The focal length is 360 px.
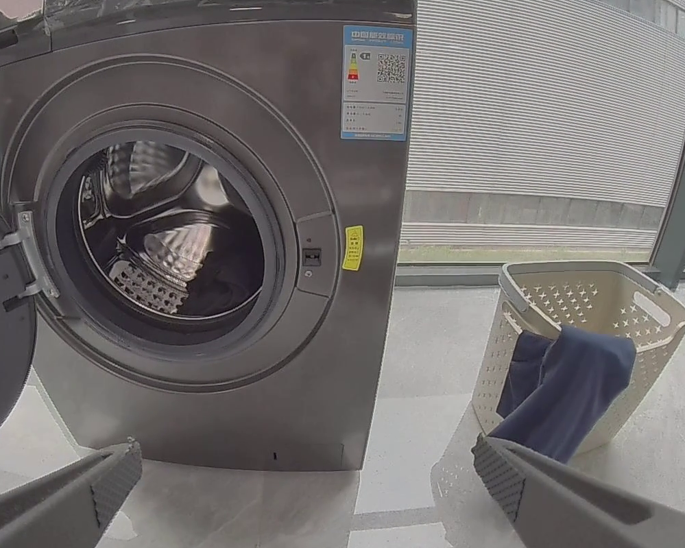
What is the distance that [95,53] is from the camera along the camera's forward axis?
10.73 inches

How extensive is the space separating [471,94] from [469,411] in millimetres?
952

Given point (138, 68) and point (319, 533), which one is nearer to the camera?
point (138, 68)

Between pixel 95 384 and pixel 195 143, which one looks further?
pixel 95 384

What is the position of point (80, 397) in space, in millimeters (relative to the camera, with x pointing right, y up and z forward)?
(-455, -223, 509)

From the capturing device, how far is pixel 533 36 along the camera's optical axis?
0.987 metres

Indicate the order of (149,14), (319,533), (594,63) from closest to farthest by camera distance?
1. (149,14)
2. (319,533)
3. (594,63)

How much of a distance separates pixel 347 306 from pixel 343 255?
0.232 feet

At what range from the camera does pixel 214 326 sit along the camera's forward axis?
50.8 centimetres

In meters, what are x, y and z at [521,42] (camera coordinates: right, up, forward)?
(0.611, 0.757, 0.994)

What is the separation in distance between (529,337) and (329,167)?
1.409 feet

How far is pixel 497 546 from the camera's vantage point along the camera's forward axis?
20.32 inches

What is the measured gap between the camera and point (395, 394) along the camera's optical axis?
33.18 inches

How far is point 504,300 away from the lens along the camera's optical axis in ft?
2.115

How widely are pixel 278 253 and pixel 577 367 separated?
1.491ft

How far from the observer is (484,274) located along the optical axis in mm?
1323

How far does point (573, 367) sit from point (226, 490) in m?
0.626

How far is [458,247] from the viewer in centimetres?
134.4

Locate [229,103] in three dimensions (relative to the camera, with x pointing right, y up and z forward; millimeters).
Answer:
(-110, 171, 322)

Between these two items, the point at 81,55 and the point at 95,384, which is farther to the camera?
the point at 95,384

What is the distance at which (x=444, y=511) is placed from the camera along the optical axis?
58.2 cm

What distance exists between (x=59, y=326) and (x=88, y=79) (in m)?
0.369

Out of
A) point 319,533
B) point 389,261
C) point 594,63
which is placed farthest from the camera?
point 594,63
